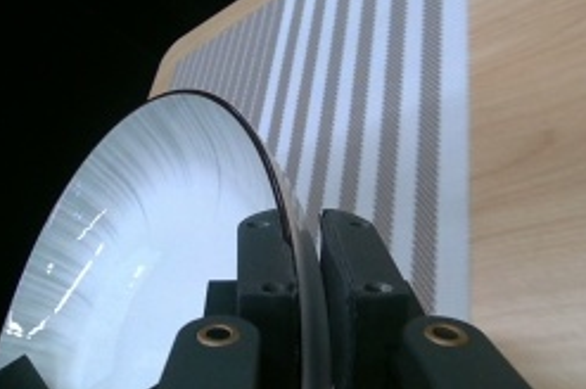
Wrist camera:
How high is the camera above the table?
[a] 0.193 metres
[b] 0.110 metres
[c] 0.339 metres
a
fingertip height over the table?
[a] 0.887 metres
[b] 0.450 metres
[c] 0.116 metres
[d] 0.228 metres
c
